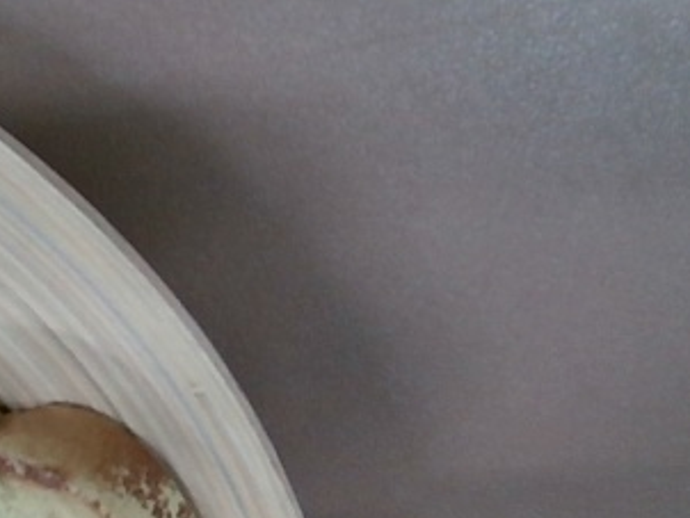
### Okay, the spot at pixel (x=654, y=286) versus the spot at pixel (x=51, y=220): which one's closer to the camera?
the spot at pixel (x=51, y=220)

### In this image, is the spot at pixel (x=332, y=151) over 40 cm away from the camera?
nope

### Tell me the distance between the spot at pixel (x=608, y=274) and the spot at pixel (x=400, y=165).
4.8 cm

